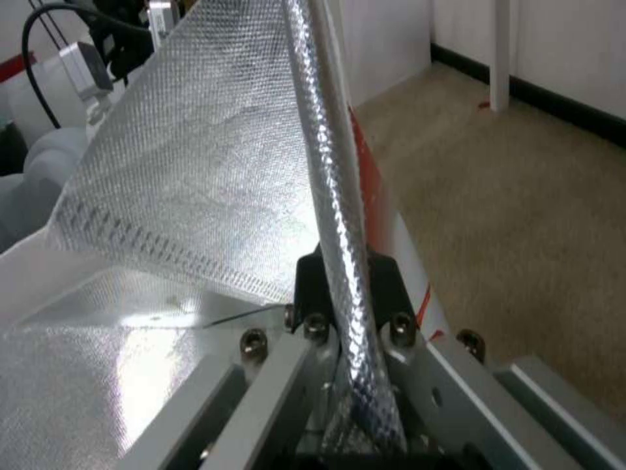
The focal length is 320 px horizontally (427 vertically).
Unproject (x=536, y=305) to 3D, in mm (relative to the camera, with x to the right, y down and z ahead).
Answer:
(432, 100, 602)

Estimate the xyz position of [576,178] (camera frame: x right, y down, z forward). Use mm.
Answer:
(639, -104, 754)

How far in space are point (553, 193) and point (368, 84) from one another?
807 mm

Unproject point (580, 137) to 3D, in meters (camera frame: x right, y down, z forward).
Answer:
(0.711, -0.196, 0.826)

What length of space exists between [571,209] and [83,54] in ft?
3.009

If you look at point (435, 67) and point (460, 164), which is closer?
point (460, 164)

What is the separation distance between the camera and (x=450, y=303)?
0.660 metres

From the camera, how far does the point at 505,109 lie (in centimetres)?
100.9

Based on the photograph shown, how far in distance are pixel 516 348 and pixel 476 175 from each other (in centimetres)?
43.4

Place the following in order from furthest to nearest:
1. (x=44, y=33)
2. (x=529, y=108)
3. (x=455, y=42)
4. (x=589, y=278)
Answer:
(x=44, y=33) → (x=455, y=42) → (x=529, y=108) → (x=589, y=278)

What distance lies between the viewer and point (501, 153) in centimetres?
89.7

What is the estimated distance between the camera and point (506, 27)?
911mm

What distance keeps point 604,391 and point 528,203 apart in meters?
0.372

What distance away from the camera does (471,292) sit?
2.189ft

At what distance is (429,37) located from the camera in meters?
1.334

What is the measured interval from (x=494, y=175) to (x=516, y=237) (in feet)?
0.632

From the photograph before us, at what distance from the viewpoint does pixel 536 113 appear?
942mm

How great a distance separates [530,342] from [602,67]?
0.576 meters

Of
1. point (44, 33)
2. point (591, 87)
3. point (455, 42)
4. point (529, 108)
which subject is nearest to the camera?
point (591, 87)

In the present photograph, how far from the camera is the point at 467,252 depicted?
734 mm

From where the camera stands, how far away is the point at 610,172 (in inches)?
28.90

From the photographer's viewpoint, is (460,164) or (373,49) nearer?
(460,164)
